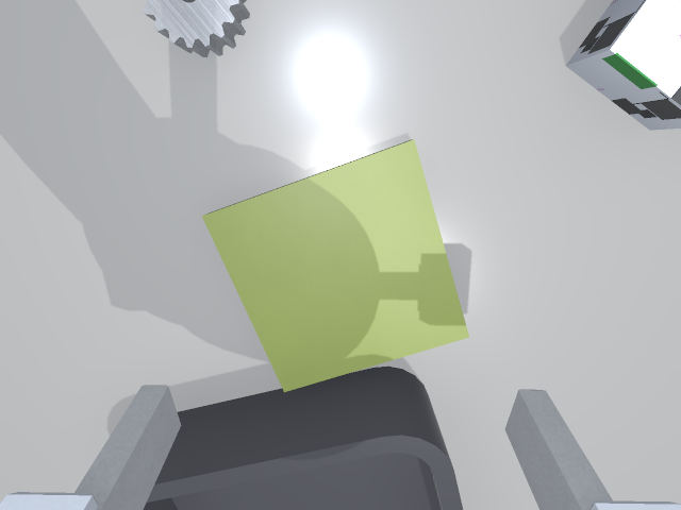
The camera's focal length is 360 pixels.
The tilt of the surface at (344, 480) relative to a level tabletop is 0°.
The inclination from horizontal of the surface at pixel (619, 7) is 90°.
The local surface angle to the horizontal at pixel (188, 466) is 90°.
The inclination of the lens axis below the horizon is 73°.
